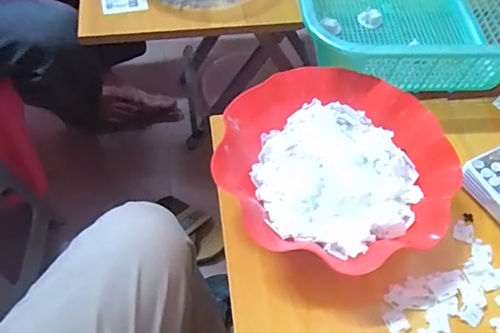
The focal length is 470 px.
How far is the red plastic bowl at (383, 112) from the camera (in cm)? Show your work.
Edge pixels: (211, 171), (462, 171)
Actual size: about 25.1 cm
Size in the image = 462 - 211 = 251 px
Depth = focal length * actual size / size in the image = 470 * 25.1 / 251 = 47.0 cm
